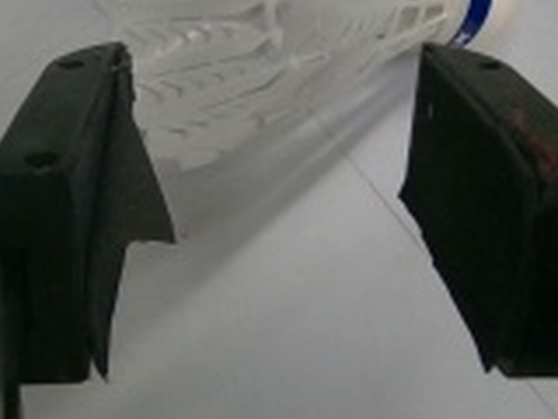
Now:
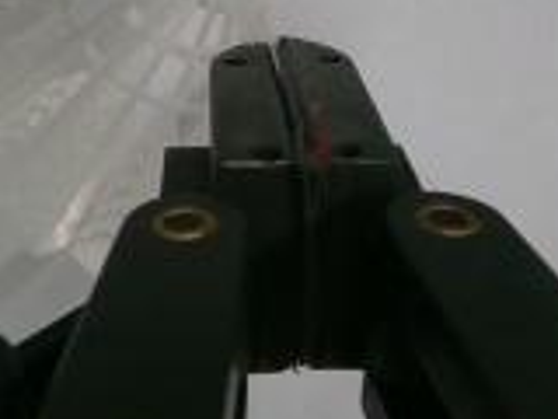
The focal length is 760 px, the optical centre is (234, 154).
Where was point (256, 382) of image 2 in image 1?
out of view
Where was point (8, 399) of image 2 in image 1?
on the gripper
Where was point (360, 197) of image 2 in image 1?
on the gripper
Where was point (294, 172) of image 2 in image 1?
on the gripper
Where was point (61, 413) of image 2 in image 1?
on the gripper
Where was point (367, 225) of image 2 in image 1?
on the gripper
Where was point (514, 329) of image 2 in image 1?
on the gripper
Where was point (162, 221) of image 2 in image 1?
on the gripper
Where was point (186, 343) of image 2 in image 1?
on the gripper
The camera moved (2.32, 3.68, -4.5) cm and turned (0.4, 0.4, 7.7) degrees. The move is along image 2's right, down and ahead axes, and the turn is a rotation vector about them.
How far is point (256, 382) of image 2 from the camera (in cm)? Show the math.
Match in image 1: out of view, so can't triangulate
Depth by eye ~ 17.7 cm
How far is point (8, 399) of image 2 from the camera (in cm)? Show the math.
Match in image 1: it moves with the camera, so can't triangulate
Depth by eye ~ 6.2 cm
